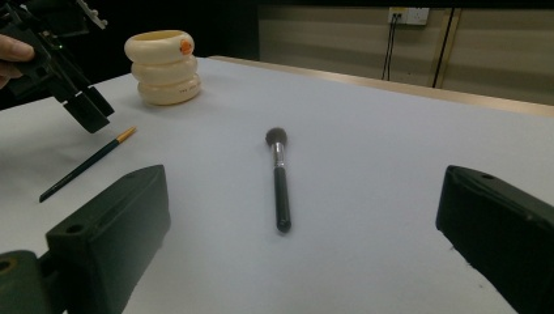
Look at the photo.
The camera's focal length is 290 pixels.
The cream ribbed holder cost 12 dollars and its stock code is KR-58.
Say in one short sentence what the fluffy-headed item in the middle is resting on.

It is resting on a white table.

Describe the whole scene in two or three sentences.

A white table holds a make-up brush with a fluffy grey head, a slim dark brush with an orange tip, and a cream ribbed holder. Dark gripper fingers appear at the lower left and right, and part of a hand with a black device is at the upper left. Behind the table is a beige wall or panel with a socket and hanging cables.

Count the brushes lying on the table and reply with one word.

Two

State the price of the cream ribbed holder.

12 dollars

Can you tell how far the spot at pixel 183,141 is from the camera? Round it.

It's 35 centimetres away.

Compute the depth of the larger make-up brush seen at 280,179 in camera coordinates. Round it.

Looks like 26 centimetres.

